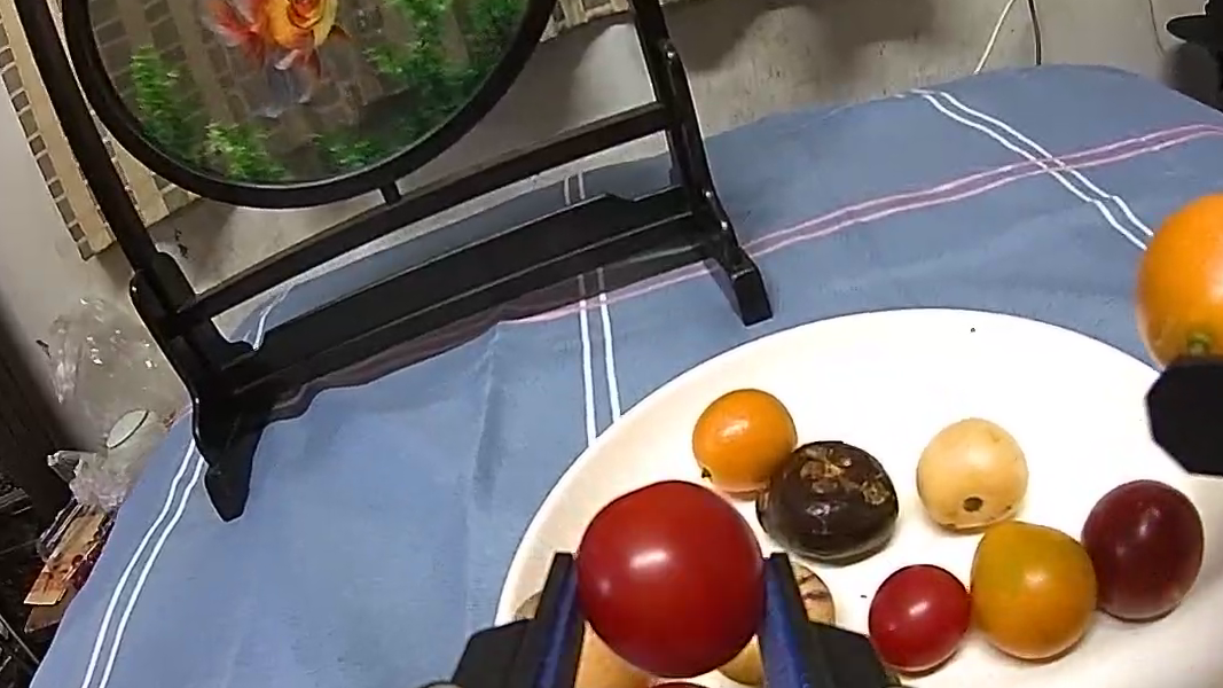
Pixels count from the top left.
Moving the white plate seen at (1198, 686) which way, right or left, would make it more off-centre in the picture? right
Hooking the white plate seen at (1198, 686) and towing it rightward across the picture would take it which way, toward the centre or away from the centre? away from the centre
